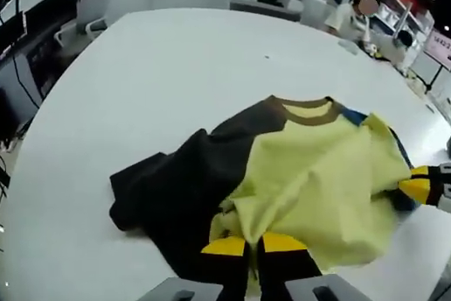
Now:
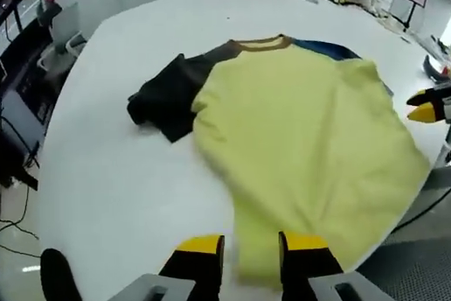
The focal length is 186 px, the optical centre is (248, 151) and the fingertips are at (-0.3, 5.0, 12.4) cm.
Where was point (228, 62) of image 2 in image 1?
[270, 137]
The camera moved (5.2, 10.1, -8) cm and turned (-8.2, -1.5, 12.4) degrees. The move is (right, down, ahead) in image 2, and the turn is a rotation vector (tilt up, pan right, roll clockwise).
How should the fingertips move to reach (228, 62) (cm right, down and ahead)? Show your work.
Match in image 1: (270, 137)
Lens distortion: too large to triangulate
Estimated depth ≈ 25.8 cm
Right of the camera ≈ -3.0 cm
Down from the camera ≈ -13.4 cm
From the fingertips = (right, down, depth) − fingertips = (-3.0, -13.4, 25.8) − (-0.3, 5.0, 12.4) = (-2.7, -18.4, 13.4) cm
Between the fingers? no
